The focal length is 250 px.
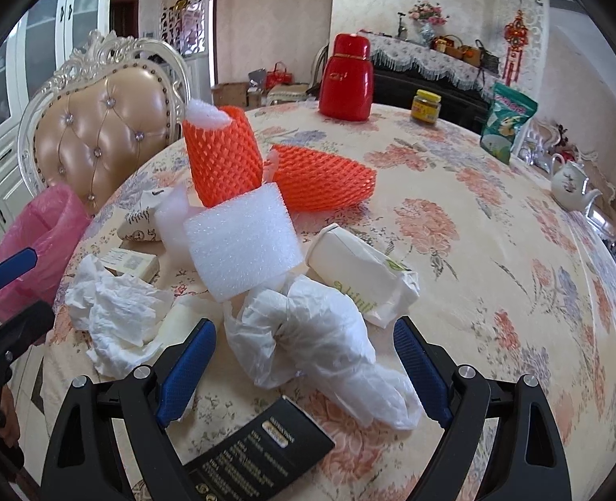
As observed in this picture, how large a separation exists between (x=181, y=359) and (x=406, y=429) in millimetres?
148

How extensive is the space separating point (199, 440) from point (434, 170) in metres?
0.506

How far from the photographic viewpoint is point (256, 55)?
2954 millimetres

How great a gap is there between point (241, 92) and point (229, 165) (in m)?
3.984

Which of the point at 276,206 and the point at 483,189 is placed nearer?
the point at 276,206

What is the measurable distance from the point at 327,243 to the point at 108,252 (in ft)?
0.740

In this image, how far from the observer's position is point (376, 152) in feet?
1.410

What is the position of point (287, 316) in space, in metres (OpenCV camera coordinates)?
(-0.011, 0.034, 0.126)

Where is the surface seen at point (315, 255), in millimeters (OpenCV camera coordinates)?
(6, 4, 197)

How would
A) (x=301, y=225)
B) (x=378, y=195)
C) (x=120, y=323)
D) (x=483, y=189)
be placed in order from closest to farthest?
(x=120, y=323), (x=301, y=225), (x=378, y=195), (x=483, y=189)

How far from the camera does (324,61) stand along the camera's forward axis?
6.932 ft

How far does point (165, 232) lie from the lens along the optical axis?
0.183m

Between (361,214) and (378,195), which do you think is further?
(378,195)

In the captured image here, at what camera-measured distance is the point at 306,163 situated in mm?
240

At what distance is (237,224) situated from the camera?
0.133 metres

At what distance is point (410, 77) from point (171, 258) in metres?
2.515

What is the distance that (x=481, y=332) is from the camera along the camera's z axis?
0.182 m

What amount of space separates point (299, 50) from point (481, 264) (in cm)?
405.9

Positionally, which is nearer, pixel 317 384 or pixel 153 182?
pixel 317 384

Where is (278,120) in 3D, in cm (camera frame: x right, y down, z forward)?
(-7.0, -31.0, 52.8)

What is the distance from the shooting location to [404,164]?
406mm

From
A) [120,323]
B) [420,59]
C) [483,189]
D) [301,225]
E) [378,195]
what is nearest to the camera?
[120,323]

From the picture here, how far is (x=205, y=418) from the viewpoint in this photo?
126mm
